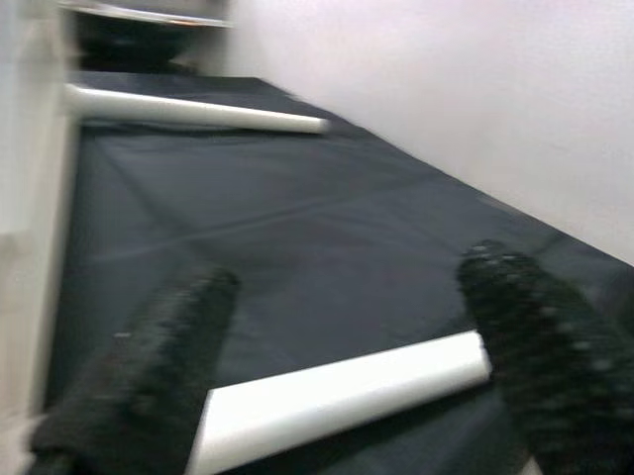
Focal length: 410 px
Q1. Distance to point (325, 254) exceeds distance to point (332, 411) by how much?
(A) 11 in (B) 7 in
A1. (B) 7 in

Q2. Distance to point (405, 397) exceeds distance to point (224, 296) by how much?
(A) 3 in (B) 10 in (C) 5 in (D) 1 in
A2. (C) 5 in

Q3. Distance to point (143, 264) exceeds distance to point (360, 420) by how much?
(A) 5 in (B) 14 in (C) 24 in (D) 8 in
A3. (A) 5 in

Q4. Quick one: depth of point (83, 256)?
(A) 22 in (B) 13 in
A4. (B) 13 in

